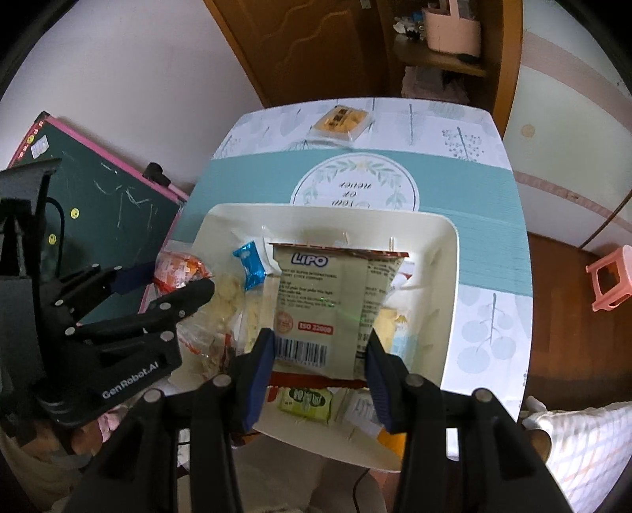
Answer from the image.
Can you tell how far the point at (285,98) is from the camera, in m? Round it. I'd estimate 1.28 metres.
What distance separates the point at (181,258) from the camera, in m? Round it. Close to 0.16 metres.
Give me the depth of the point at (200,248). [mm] Looks like 304 millimetres.
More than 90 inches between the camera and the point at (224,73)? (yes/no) No.
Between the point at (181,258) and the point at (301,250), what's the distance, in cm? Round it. Around 10 centimetres.
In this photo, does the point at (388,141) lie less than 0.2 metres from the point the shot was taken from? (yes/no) No.
